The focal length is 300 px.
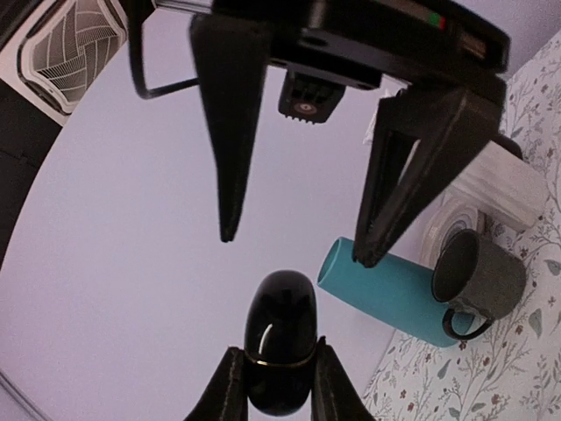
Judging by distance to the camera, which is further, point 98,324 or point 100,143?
point 100,143

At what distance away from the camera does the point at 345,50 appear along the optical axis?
78mm

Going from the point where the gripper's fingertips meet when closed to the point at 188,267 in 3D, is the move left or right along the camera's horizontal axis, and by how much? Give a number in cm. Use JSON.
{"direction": "left", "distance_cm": 18.0}

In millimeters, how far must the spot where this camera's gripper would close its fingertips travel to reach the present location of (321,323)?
495

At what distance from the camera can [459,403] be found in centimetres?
25.6

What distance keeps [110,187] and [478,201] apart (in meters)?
0.704

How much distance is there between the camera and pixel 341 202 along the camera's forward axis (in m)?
0.599

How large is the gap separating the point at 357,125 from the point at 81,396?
0.920m

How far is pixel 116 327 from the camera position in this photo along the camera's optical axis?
55.4 cm

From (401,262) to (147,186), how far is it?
53.0cm

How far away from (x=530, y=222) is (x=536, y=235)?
19 millimetres

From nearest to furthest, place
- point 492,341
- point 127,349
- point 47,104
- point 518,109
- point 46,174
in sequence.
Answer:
point 492,341 < point 518,109 < point 127,349 < point 46,174 < point 47,104

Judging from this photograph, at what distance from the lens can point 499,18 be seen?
0.369 m

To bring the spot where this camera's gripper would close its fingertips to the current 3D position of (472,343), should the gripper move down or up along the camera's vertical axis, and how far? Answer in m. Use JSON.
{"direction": "down", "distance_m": 0.121}

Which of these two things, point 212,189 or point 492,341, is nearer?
point 492,341

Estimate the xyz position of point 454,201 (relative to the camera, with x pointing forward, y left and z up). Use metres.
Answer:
(0.502, -0.337, 0.010)

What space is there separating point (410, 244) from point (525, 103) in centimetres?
35.6

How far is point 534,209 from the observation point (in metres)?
0.263

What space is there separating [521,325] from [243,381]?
323 mm

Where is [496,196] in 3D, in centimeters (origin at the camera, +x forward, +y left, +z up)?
(27.6, -24.7, 1.1)

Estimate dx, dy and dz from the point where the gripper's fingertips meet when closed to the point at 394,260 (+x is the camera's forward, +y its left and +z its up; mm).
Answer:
(253, -145, -15)

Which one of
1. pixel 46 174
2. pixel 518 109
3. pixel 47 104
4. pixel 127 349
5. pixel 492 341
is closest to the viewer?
pixel 492 341

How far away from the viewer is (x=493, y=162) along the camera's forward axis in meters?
0.267

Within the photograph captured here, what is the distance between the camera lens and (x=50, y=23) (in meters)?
1.189

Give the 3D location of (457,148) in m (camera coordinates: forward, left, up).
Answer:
(0.082, -0.057, 0.018)

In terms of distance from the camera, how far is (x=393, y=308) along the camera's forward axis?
330 mm

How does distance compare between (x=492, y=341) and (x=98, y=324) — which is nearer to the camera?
(x=492, y=341)
